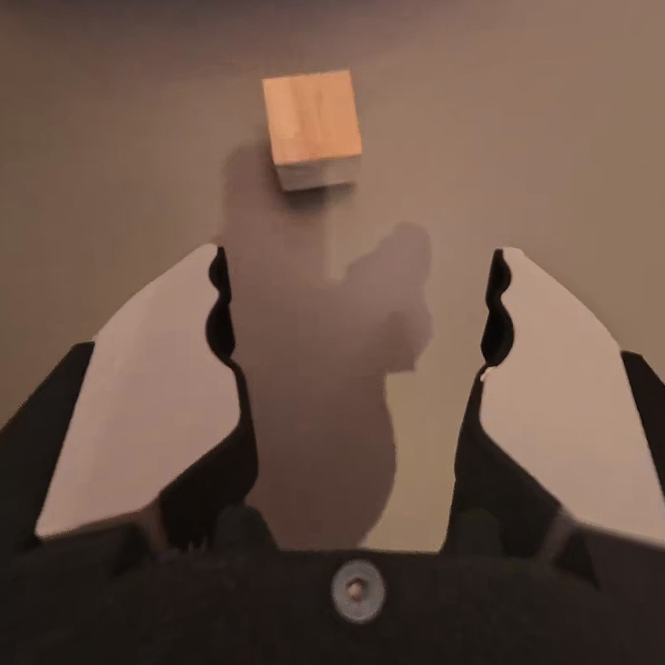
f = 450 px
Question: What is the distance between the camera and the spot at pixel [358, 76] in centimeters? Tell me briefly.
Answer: Looks like 22.4 centimeters.

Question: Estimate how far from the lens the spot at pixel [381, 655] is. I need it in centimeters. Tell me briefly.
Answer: About 4.8 centimeters.

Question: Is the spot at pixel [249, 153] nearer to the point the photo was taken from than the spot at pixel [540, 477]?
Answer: no

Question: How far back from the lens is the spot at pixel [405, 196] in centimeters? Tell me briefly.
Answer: 22.4 centimeters.

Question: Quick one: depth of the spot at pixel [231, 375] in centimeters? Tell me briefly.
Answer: The camera is 8.4 centimeters from the spot at pixel [231, 375].

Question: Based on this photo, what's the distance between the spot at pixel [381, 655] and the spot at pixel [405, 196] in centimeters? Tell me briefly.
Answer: Looks like 20.7 centimeters.

